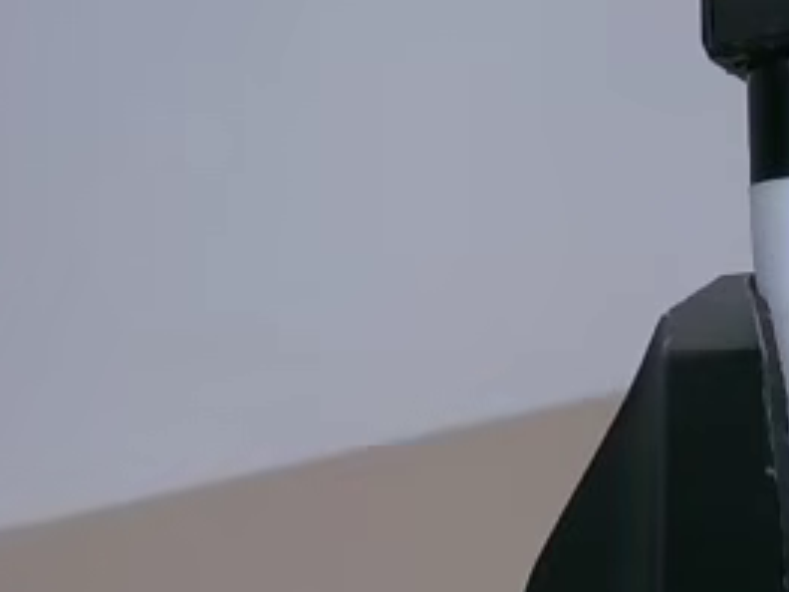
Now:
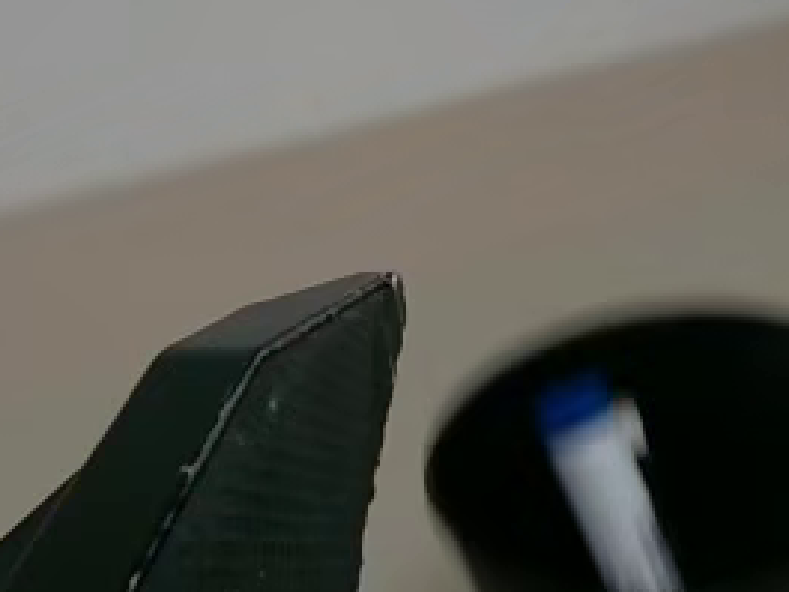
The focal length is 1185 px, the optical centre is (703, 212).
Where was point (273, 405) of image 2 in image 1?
on the gripper
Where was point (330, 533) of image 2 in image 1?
on the gripper
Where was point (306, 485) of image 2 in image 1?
on the gripper
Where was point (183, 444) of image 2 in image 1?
on the gripper
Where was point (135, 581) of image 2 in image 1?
on the gripper
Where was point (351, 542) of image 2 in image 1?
on the gripper
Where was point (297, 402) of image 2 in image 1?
on the gripper
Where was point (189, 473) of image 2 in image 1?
on the gripper
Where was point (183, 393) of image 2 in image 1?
on the gripper
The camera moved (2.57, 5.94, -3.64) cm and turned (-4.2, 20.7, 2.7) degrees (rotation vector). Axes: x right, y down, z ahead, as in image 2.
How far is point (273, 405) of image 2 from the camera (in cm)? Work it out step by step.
Match in image 1: it moves with the camera, so can't triangulate
Estimated depth ≈ 7.6 cm
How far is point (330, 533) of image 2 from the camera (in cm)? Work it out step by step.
Match in image 1: it moves with the camera, so can't triangulate
Estimated depth ≈ 8.5 cm
